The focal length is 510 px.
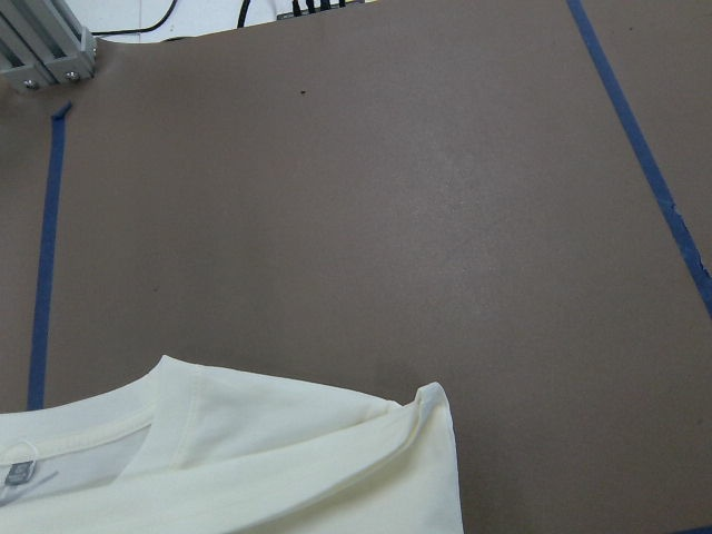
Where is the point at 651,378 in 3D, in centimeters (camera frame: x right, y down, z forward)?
(16.0, 6.2, 27.9)

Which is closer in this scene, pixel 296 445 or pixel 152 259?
pixel 296 445

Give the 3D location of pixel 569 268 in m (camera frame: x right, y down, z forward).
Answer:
(0.127, 0.002, 0.309)

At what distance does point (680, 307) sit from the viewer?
0.293 metres

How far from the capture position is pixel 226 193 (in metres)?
0.352

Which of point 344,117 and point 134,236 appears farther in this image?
point 344,117

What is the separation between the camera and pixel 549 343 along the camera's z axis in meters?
0.292

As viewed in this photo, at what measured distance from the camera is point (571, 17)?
0.389 meters

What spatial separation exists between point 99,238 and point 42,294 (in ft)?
0.162

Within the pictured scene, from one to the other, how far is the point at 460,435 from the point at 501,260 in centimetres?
10.7

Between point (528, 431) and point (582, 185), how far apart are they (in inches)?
6.30

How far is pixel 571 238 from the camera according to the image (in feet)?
1.037

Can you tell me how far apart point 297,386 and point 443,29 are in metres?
0.288

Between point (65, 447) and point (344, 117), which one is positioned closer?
point (65, 447)

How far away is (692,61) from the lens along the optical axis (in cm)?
36.3

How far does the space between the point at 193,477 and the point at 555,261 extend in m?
0.242

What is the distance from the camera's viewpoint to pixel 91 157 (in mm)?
374

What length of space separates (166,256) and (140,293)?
28 mm

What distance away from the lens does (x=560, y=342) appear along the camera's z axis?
291 mm

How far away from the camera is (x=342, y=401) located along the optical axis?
0.287 metres

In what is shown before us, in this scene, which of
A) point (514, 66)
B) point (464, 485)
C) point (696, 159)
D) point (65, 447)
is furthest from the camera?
point (514, 66)

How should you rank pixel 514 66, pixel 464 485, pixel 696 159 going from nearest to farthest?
pixel 464 485, pixel 696 159, pixel 514 66

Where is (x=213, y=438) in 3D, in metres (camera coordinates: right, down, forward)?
(-0.080, 0.097, 0.286)
